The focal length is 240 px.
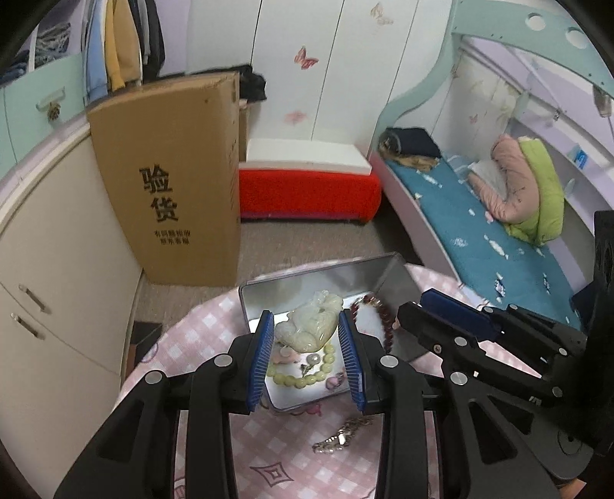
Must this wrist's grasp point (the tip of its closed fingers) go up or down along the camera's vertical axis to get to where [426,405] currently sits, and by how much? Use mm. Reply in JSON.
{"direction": "down", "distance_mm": 17}

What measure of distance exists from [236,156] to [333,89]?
0.72m

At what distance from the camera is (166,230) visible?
2.489 feet

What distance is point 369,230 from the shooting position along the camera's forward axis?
144.4 cm

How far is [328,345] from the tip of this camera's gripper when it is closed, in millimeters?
94

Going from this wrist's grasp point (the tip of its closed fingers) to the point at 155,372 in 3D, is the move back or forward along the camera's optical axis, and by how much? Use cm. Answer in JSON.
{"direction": "back", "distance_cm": 6.6}

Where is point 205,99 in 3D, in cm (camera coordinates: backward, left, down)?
(-45.1, 25.5, -38.9)

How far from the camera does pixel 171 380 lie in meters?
0.07

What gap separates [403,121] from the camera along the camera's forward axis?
4.076 feet

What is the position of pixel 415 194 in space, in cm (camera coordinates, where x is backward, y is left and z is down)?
(-102.6, -51.1, -30.1)

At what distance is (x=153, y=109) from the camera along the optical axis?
16.92 inches

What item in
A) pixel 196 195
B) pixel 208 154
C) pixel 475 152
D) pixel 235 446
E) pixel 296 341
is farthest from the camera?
pixel 475 152

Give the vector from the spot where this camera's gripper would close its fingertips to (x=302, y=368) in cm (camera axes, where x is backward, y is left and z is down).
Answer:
(-6.5, 0.5, 6.4)

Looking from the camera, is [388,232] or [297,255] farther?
[388,232]

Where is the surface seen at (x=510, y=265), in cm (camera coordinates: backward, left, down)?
(-81.9, -95.2, 3.5)

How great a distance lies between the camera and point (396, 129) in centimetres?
116.9

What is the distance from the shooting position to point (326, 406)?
0.18 meters

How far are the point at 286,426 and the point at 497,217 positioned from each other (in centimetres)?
145.3

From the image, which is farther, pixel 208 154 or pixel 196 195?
pixel 196 195

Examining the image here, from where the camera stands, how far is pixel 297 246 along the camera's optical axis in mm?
1270

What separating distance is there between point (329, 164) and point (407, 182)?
16.05 inches

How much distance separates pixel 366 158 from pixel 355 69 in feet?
2.00

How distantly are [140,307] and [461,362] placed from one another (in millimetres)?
1181

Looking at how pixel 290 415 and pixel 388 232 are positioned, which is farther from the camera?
pixel 388 232

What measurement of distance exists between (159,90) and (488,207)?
1.61m

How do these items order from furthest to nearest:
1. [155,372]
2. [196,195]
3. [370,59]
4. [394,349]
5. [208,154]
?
[370,59] → [196,195] → [208,154] → [394,349] → [155,372]

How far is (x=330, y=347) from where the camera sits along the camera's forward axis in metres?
0.21
